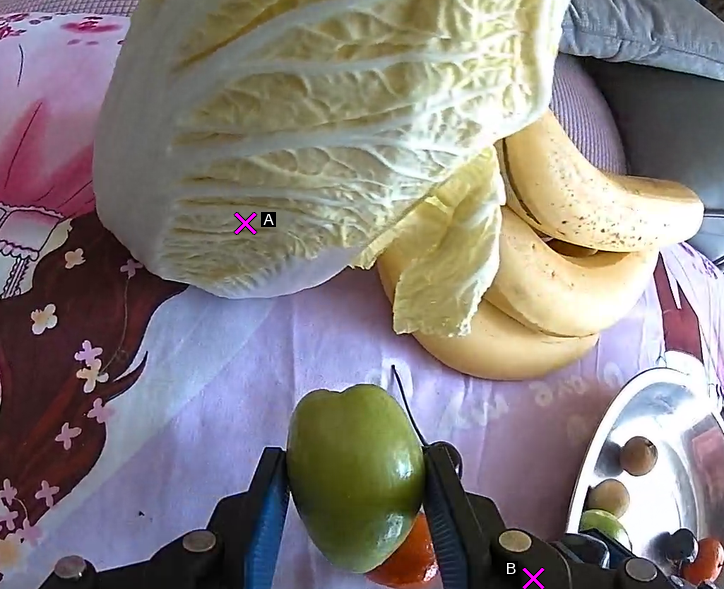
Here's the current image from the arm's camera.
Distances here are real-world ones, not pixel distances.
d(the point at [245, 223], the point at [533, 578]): 10 cm
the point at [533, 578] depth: 6 cm
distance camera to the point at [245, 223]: 11 cm
